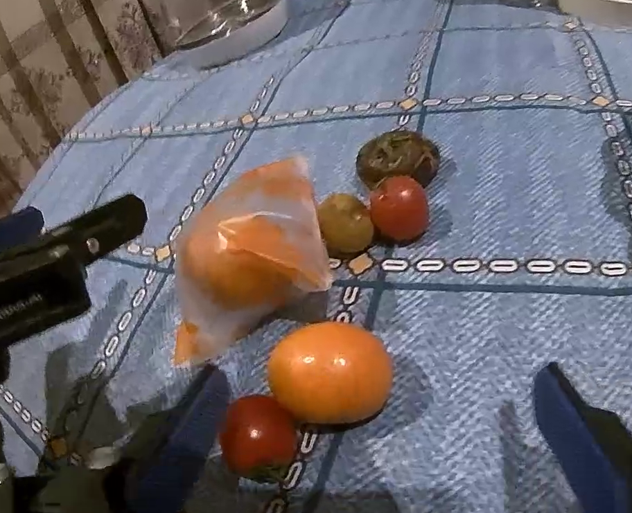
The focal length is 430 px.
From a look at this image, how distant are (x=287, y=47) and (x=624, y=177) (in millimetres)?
356

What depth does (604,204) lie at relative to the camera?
0.532 feet

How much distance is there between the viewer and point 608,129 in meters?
0.190

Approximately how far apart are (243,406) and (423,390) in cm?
6.3

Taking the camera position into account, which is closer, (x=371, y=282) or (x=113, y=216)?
(x=113, y=216)

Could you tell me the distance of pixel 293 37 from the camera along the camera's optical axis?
43.1 cm

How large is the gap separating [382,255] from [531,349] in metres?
0.079

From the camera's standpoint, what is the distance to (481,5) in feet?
1.165

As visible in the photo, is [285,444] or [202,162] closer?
[285,444]

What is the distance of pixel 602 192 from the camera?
0.547ft

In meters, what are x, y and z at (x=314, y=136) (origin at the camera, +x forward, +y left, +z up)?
(0.274, 0.002, 0.079)

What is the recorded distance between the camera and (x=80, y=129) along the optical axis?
42.9cm

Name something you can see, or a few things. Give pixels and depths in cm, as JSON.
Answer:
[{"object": "bench", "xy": [487, 493], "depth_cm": 11.1}, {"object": "big orange fruit", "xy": [330, 373], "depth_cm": 12.9}, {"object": "blue checked cloth", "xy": [487, 424], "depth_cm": 12.6}]

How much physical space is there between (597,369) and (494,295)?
51 millimetres

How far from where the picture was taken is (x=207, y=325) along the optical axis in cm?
17.7

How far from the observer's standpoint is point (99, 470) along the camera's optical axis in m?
0.073

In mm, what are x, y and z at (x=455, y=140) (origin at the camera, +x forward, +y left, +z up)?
(225, -77, 66)

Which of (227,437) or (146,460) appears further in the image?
(227,437)
